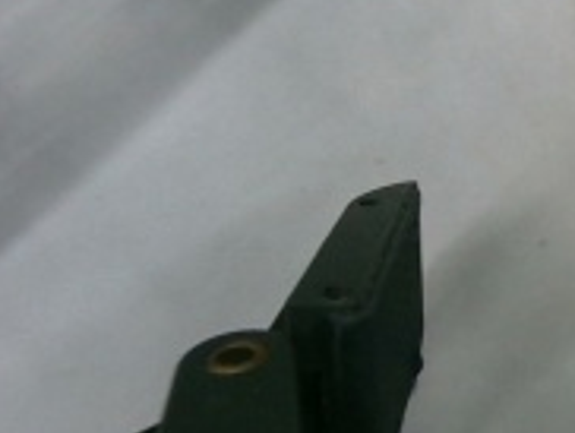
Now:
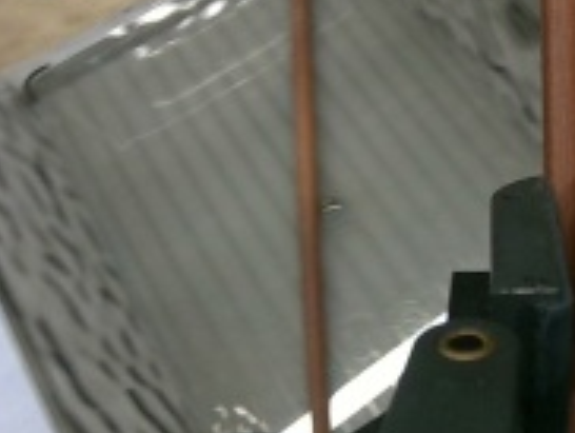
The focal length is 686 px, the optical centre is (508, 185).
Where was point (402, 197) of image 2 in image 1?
out of view
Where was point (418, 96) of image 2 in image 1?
out of view
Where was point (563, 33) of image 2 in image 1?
moved
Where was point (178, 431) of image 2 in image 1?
out of view
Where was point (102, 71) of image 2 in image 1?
out of view
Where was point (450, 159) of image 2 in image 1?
out of view
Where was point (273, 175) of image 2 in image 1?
out of view
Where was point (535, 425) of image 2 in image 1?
on the gripper
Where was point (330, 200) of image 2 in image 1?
out of view
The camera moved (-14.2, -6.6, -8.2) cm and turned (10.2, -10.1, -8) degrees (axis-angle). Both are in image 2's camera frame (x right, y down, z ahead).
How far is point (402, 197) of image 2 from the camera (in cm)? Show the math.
Same point in image 1: out of view, so can't triangulate
Depth by eye ≈ 25.2 cm
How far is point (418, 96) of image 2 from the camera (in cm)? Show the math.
Same point in image 1: out of view, so can't triangulate
Depth by eye ≈ 27.0 cm
